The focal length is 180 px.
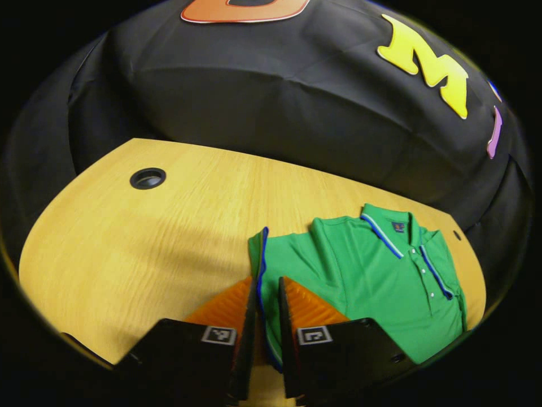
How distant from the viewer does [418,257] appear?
20.9 centimetres

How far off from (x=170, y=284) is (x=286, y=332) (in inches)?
3.79

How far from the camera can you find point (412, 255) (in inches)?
8.34

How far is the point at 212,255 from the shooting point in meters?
0.148

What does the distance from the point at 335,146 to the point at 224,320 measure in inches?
14.25

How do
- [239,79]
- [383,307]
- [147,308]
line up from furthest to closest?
[239,79] > [383,307] > [147,308]

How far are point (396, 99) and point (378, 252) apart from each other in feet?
1.098

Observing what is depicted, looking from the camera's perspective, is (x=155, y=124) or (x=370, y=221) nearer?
(x=370, y=221)

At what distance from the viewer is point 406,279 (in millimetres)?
172

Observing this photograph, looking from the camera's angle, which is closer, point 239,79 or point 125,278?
point 125,278

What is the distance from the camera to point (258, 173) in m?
0.287

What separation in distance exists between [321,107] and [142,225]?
1.110 ft

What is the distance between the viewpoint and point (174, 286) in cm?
11.1

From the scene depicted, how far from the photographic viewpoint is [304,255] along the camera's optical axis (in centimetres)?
17.6

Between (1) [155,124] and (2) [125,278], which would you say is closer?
(2) [125,278]

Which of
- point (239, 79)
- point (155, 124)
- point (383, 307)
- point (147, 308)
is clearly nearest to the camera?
point (147, 308)

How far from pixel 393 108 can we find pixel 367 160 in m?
0.152

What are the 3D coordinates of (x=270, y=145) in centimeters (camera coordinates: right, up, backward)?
(-0.1, 12.8, -33.4)

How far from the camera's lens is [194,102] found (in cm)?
25.7

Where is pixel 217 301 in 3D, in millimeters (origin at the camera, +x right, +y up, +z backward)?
(-33, -69, -93)

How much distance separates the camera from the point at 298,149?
1.118ft

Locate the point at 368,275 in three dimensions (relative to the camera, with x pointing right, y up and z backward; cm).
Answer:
(11.2, -9.3, -17.1)

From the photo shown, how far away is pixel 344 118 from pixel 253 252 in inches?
12.17
